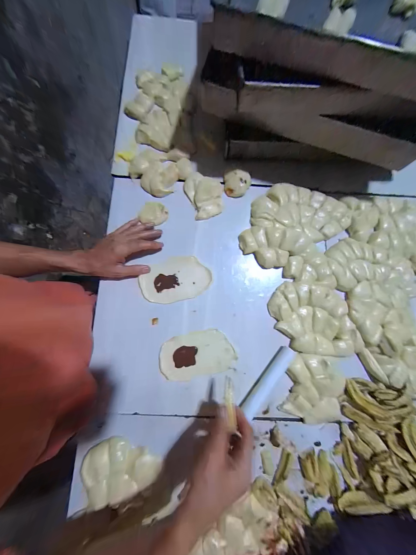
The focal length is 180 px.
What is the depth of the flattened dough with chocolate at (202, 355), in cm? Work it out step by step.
Opposite edges: (159, 367), (234, 350)
Physical size ≈ 15.6 cm
Apparent size = √((234 − 159)² + (367 − 350)²) = 77 px
Distance from the camera = focal length × physical size / apparent size = 180 × 15.6 / 77 = 36.5 cm
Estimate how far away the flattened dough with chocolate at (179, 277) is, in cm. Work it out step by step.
Opposite edges: (140, 290), (209, 270)
Physical size ≈ 15.4 cm
Apparent size = √((209 − 140)² + (290 − 270)²) = 72 px
Distance from the camera = focal length × physical size / apparent size = 180 × 15.4 / 72 = 38.5 cm
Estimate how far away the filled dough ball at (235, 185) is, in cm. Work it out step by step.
Opposite edges: (237, 169), (237, 198)
Physical size ≈ 6.6 cm
Apparent size = 198 − 169 = 29 px
Distance from the camera = focal length × physical size / apparent size = 180 × 6.6 / 29 = 41.0 cm
